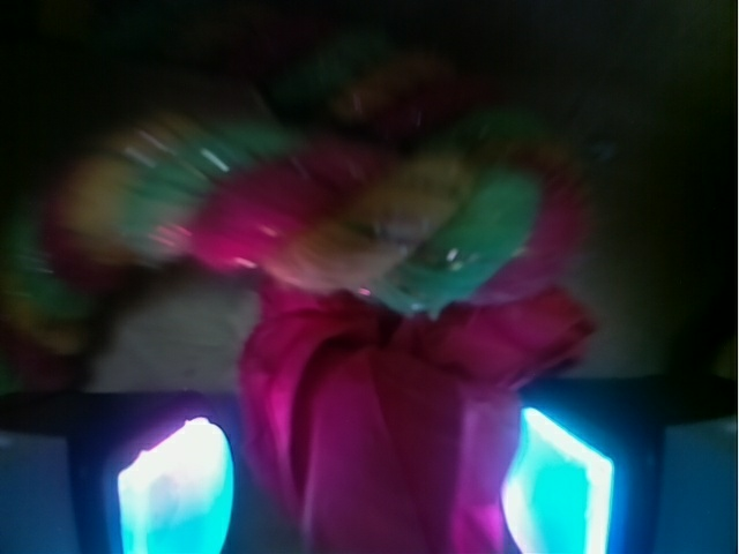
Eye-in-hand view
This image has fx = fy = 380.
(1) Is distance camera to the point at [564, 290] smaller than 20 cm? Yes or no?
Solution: yes
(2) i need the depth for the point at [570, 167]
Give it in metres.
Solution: 0.082 m
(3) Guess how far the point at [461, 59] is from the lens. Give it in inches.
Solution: 2.7 in
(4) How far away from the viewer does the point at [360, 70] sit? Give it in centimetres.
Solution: 6.5 cm
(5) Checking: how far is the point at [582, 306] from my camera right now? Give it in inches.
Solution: 3.5 in
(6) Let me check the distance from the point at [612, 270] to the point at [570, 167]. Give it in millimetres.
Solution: 28 mm
